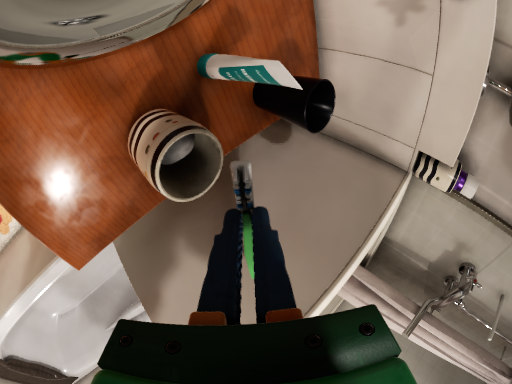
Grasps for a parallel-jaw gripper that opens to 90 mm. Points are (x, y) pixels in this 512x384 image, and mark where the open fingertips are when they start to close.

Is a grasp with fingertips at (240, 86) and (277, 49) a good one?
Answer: Yes

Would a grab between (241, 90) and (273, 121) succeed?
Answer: No

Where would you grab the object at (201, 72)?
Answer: [[262, 94], [268, 53]]

